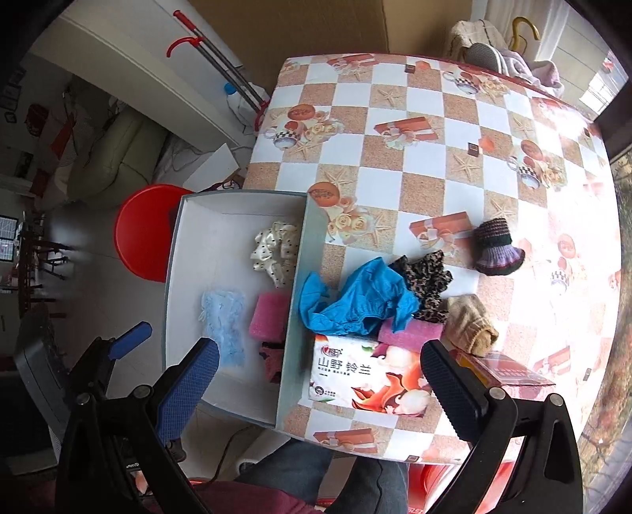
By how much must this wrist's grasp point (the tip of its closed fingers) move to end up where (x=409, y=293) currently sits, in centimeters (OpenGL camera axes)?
(10.0, 1.1, -12.7)

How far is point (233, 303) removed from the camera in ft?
1.175

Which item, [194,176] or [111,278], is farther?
[111,278]

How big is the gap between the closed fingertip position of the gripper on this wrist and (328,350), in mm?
158

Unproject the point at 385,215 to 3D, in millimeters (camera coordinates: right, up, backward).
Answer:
(96, 78, -332)

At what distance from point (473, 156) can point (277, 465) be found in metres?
0.628

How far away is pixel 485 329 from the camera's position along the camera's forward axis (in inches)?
9.31

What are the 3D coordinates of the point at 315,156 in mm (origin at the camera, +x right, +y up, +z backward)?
(-5, 184, -366)

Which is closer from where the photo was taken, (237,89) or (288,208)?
(288,208)

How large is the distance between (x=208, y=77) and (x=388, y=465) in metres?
1.423

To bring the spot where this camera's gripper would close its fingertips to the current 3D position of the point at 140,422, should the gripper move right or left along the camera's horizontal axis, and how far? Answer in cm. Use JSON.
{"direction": "left", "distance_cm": 5.5}

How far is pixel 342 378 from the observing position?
268 millimetres

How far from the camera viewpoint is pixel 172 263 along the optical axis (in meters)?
0.311

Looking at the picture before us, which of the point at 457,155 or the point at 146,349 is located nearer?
the point at 457,155

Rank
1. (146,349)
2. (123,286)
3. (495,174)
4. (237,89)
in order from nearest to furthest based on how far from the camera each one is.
(495,174), (237,89), (146,349), (123,286)

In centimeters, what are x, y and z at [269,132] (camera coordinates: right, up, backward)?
(-9.0, 25.3, -39.1)

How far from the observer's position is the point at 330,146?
1.180 ft

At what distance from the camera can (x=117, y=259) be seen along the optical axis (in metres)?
1.322

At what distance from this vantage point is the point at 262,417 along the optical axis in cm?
27.1

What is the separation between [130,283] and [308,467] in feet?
5.055

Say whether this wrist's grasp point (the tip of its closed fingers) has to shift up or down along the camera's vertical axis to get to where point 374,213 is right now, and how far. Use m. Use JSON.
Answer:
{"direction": "up", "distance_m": 0.117}

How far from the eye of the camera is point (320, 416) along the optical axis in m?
0.330

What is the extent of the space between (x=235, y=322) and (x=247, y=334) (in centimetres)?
2.7

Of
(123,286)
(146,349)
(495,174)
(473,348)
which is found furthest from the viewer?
(123,286)

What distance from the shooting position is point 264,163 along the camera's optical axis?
1.280 feet

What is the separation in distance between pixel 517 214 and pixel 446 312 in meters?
0.206

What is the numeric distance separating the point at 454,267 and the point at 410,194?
12.2cm
